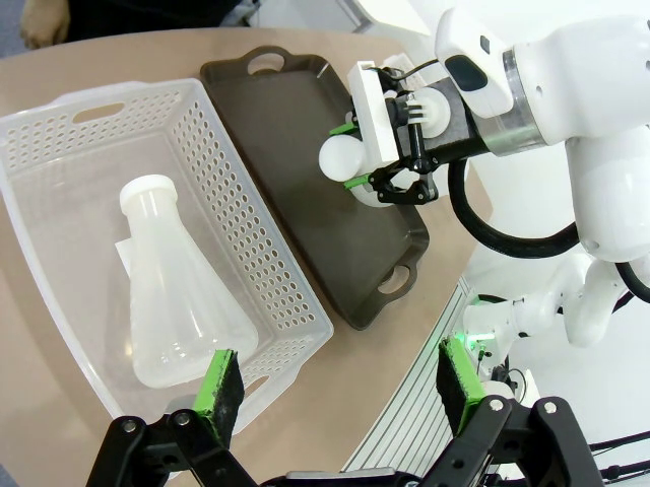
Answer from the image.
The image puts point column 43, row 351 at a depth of 226 millimeters.
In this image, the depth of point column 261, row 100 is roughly 481 millimeters.
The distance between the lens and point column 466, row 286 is 1063 millimeters.
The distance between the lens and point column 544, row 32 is 1096 millimeters.
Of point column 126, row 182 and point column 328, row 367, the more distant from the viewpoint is point column 328, row 367.
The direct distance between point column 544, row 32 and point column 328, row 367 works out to 1486 millimeters.
